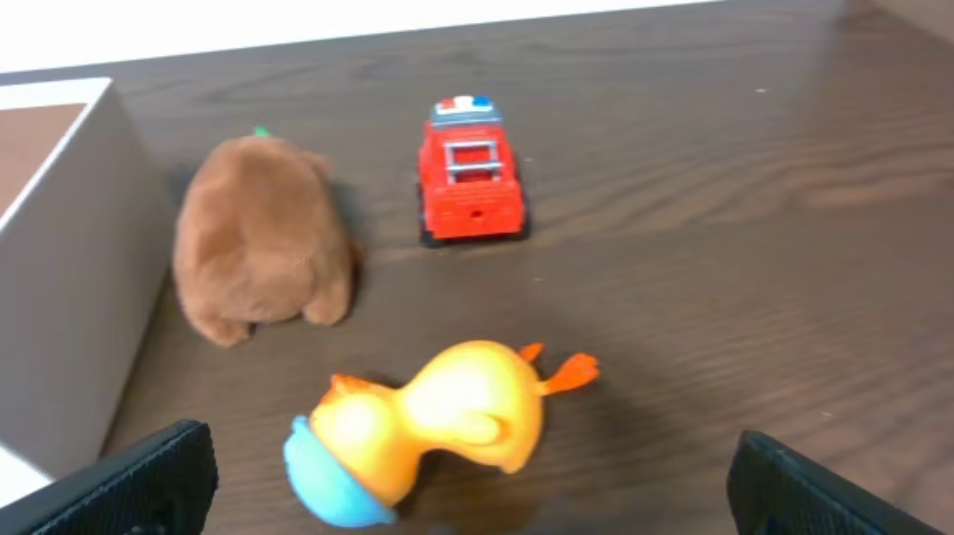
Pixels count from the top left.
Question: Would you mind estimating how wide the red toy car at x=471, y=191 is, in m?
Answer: I'd estimate 0.056 m.

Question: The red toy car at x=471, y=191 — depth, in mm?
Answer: I'd say 286 mm.

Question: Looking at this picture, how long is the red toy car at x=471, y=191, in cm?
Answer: Best guess, 8.4 cm.

